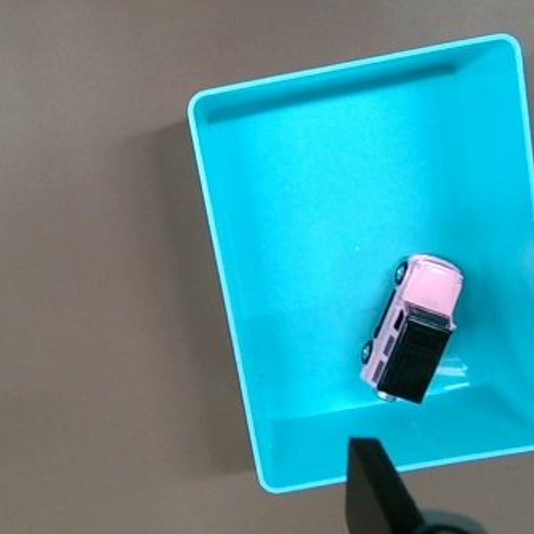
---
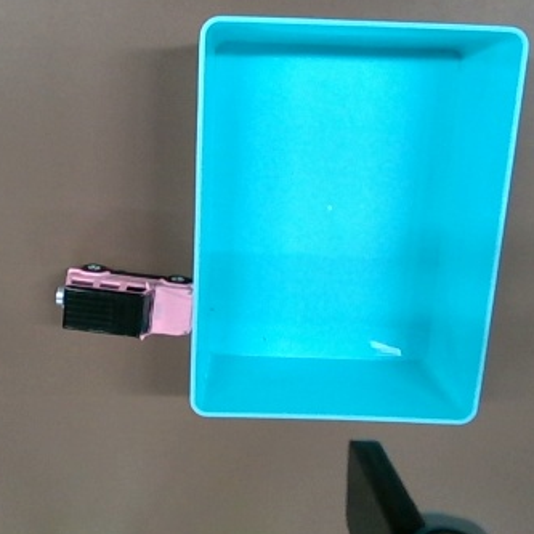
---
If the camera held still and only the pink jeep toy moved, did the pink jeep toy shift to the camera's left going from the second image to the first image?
no
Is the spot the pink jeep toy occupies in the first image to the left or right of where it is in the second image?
right
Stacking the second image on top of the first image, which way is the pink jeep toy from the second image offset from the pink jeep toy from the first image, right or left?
left
